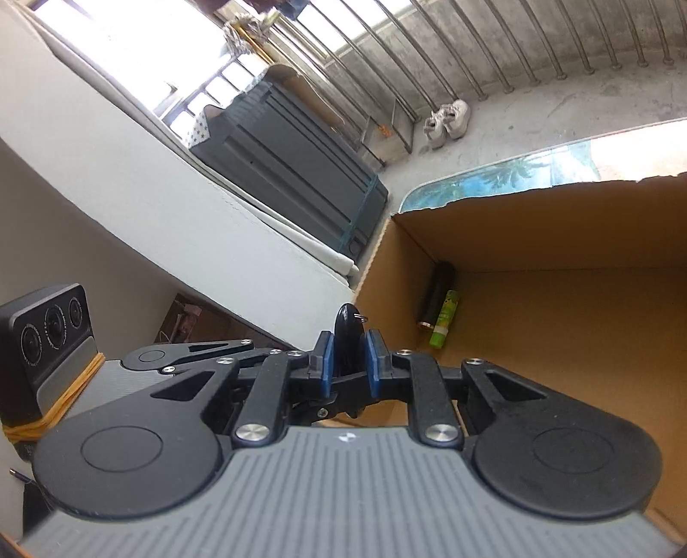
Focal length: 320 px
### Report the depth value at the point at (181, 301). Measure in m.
1.214

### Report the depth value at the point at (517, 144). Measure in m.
1.068

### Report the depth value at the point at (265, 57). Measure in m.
1.545

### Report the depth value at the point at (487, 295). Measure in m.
0.332

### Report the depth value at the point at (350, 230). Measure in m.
1.274

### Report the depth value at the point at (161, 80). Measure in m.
1.341

